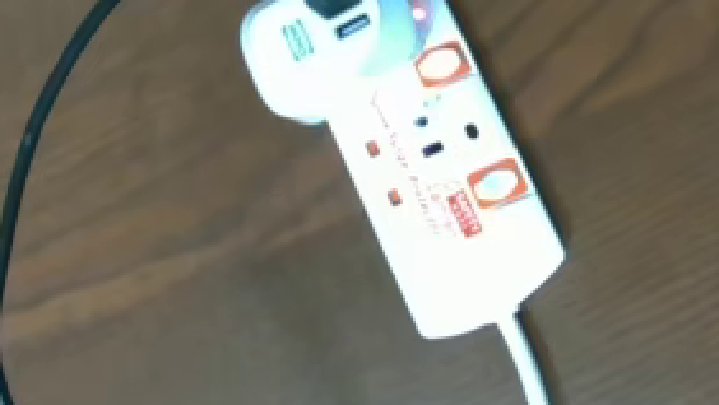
The estimated depth of pixel 202,11 from the camera is 390 mm.
Pixel 671,276 lies at roughly 333 mm from the camera.
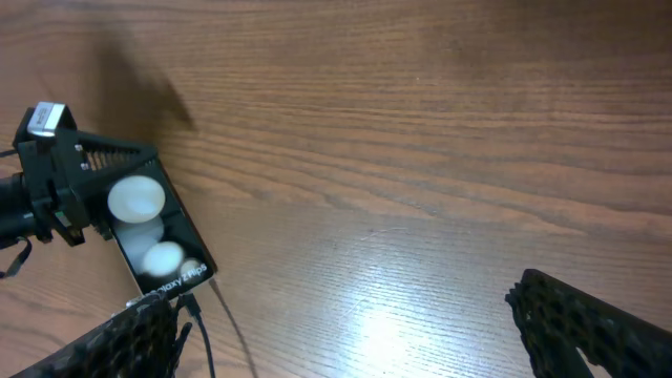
The estimated depth of pixel 238,53 from the camera is 354 mm.
Pixel 415,75 lies at roughly 289 mm from the camera.
